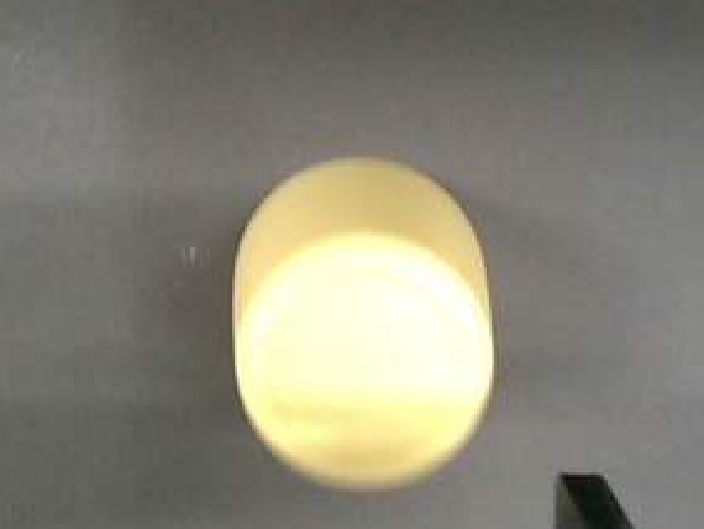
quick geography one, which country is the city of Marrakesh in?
Morocco
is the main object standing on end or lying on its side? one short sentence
It's standing on end, with a round face toward the camera.
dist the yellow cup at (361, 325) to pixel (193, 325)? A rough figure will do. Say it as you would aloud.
ten centimetres
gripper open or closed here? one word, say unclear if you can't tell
Unclear
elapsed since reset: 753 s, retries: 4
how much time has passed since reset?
753 s
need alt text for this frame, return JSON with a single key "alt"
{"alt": "A pale yellow, cup-like cylinder on a plain grey surface, with a dark shape at the bottom right edge"}
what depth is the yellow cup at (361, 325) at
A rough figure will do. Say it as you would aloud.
twenty-one centimetres
